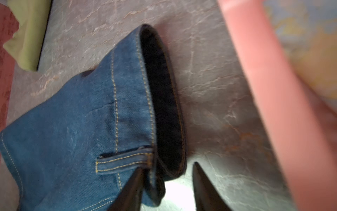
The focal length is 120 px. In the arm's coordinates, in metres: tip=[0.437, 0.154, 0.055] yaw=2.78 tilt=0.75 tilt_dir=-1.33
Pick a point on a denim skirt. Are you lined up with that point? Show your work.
Denim skirt: pixel (81, 118)
Where the gripper would land if it went straight down: (167, 170)
Error right in the image ≈ -0.145 m
Error up in the image ≈ 0.038 m
Image right, in the arm's axes = (cos(yaw), sin(yaw)) = (cos(2.78), sin(2.78)) = (-0.935, 0.354)
Image up, in the arm's axes = (-sin(yaw), cos(yaw)) = (-0.354, -0.935)
Move = error right · image right + error up · image up = -0.145 · (-0.935, 0.354) + 0.038 · (-0.354, -0.935) = (0.122, -0.087) m
New position = tip + move = (0.437, 0.154) + (0.122, -0.087) = (0.559, 0.067) m
Length of the move = √(0.122² + (-0.087)²) = 0.150 m
Lined up (within 0.02 m)? 0.150 ≥ 0.02, so no
